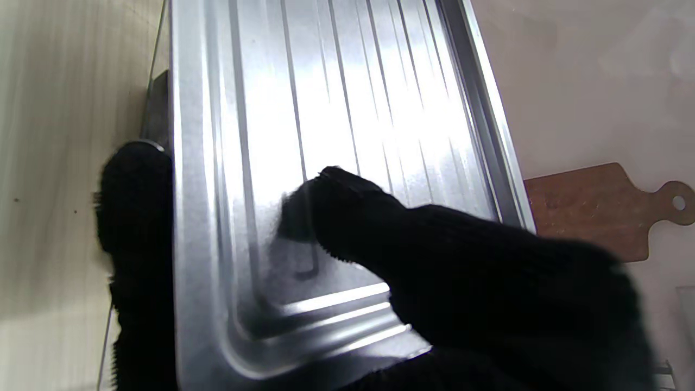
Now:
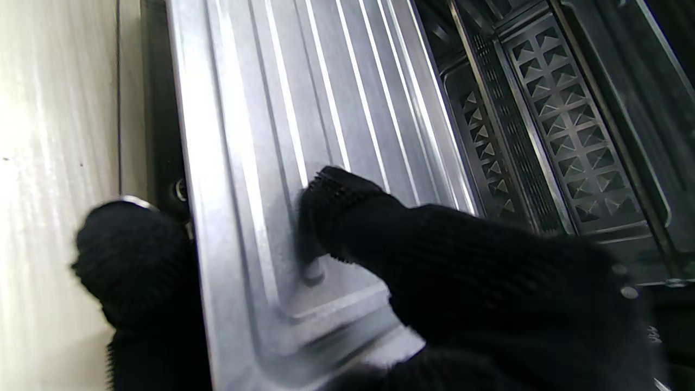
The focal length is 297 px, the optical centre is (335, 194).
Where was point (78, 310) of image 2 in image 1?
[45, 342]
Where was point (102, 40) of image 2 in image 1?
[116, 106]
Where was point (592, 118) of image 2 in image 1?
hidden
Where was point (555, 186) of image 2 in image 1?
hidden
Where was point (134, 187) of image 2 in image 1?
hidden
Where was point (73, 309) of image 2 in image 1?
[41, 340]
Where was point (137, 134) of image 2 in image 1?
hidden
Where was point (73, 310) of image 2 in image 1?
[41, 342]
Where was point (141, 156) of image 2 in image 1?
hidden
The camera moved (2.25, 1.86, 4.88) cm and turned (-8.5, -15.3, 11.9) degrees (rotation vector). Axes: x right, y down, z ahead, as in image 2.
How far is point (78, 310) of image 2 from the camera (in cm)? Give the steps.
Same point in image 1: (45, 342)
Lens distortion: small
With the camera's turn undone = (45, 342) rotated by (8.5, 15.3, -11.9) degrees = (204, 307)
Disparity in x = 204 − 78 = 126 px
Pixels from centre = 204 − 335 = -131 px
Depth = (focal length × move right − pixels from centre × move ahead) ÷ disparity = (297 × 2.25 − (-131) × 4.88) ÷ 126 = (668.25 − (-639.28)) ÷ 126 = 1307.53 ÷ 126 = 10.4 cm
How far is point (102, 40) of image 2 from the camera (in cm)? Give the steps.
Same point in image 1: (116, 106)
Lens distortion: small
With the camera's turn undone = (116, 106) rotated by (8.5, 15.3, -11.9) degrees = (199, 108)
Disparity in x = 199 − 102 = 97 px
Pixels from centre = 199 − 335 = -136 px
Depth = (focal length × move right − pixels from centre × move ahead) ÷ disparity = (297 × 2.25 − (-136) × 4.88) ÷ 97 = (668.25 − (-663.68)) ÷ 97 = 1331.93 ÷ 97 = 13.7 cm
